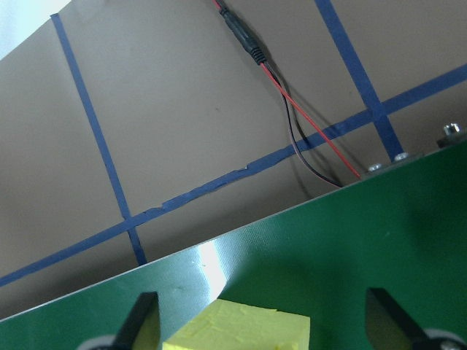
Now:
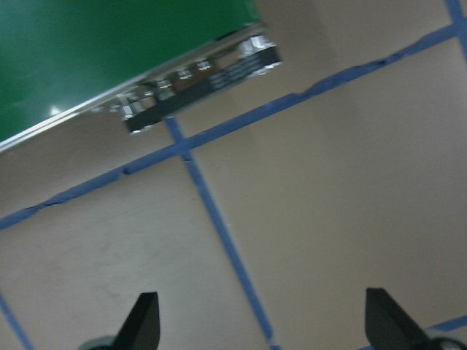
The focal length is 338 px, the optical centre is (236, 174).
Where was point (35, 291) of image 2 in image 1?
out of view
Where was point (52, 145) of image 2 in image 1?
out of view
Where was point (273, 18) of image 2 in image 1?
out of view
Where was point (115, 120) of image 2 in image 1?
out of view
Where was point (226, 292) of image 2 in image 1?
out of view
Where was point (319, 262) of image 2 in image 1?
out of view
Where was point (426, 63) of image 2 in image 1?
out of view
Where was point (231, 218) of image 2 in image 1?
out of view
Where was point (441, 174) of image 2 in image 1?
out of view
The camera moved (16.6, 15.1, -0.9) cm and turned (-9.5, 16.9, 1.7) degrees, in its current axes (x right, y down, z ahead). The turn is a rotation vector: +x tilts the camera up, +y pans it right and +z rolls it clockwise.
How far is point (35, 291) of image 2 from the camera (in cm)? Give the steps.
In image 1: out of view, so can't triangulate
Estimated depth ≈ 33.3 cm
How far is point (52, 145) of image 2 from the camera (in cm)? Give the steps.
In image 1: out of view, so can't triangulate
Estimated depth ≈ 30.4 cm
